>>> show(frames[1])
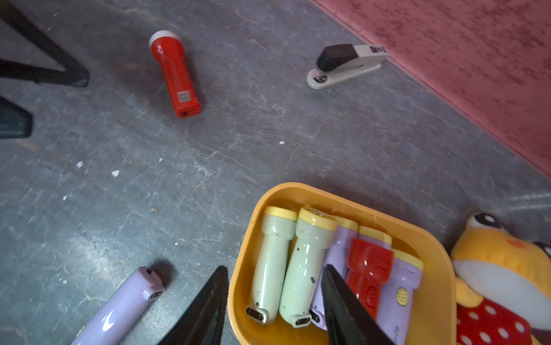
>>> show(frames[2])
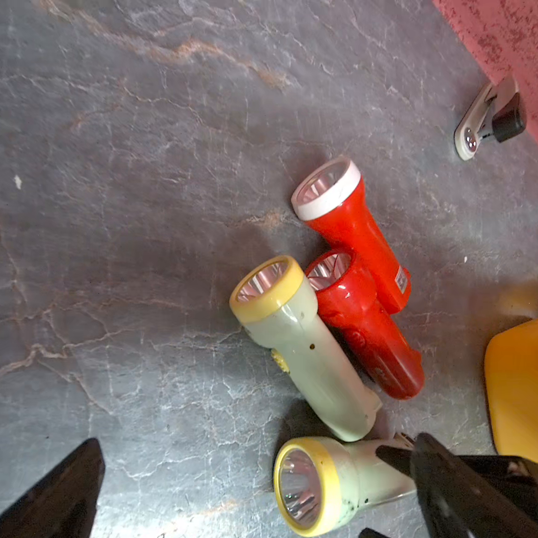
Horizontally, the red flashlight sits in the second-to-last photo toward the left.
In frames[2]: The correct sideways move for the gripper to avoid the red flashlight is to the left.
